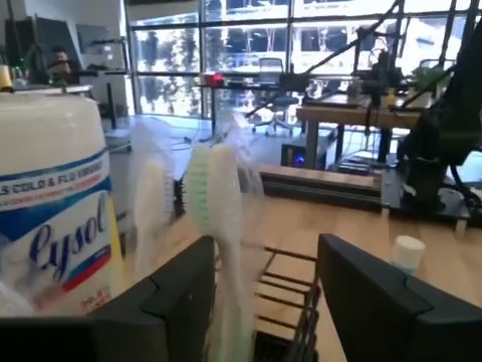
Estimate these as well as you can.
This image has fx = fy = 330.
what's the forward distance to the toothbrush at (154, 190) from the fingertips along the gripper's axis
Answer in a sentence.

Along where the gripper points, the separation between its tips and the toothbrush at (154, 190) is 3.5 cm.

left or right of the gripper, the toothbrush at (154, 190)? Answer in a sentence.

Horizontally, the toothbrush at (154, 190) is offset from the gripper to the left.

